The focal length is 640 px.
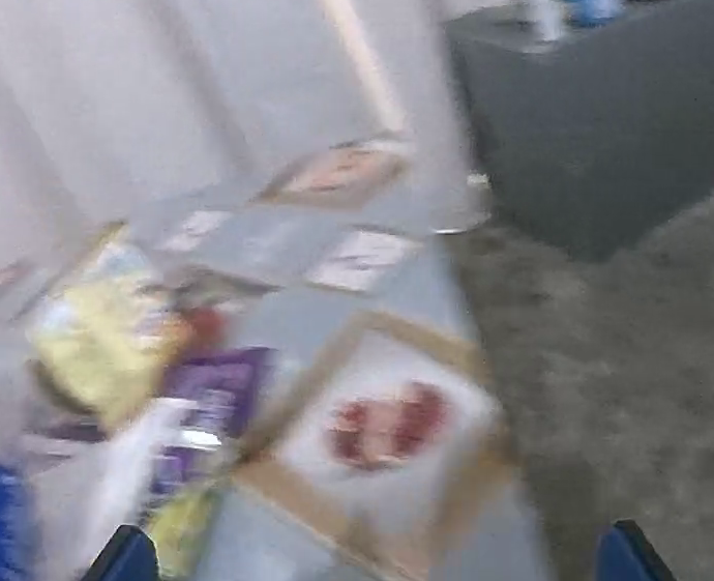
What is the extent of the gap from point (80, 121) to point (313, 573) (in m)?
1.193

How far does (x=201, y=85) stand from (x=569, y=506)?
100.4 centimetres

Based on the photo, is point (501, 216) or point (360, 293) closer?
point (360, 293)

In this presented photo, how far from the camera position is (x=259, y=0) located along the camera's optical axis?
1.057 m

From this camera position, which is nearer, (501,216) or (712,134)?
(712,134)

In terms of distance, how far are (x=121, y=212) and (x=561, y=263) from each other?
901 mm

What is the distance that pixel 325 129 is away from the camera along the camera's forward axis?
1216mm

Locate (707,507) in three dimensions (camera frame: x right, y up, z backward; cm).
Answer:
(41.4, -24.7, -64.2)

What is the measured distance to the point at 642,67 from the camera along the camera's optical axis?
88.9 centimetres

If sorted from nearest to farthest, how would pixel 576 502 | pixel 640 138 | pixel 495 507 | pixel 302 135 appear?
pixel 495 507, pixel 576 502, pixel 640 138, pixel 302 135

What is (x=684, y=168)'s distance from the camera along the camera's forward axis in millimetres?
1010

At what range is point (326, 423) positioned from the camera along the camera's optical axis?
1.017ft

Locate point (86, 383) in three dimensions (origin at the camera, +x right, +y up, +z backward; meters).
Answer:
(-0.151, -0.048, -0.331)

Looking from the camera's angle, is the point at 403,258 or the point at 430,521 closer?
the point at 430,521

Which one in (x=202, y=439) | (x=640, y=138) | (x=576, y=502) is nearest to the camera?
(x=202, y=439)

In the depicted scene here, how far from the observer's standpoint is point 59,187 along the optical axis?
4.136ft

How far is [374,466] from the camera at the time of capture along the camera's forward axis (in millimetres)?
284

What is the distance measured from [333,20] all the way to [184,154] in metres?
0.416

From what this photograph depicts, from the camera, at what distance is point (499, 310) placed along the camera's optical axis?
1027mm

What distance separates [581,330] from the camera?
0.929 metres

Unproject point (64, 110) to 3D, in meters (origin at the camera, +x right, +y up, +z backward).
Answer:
(-0.594, 0.381, -1.178)

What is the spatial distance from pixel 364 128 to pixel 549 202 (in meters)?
0.387

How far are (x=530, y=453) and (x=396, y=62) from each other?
0.708 meters
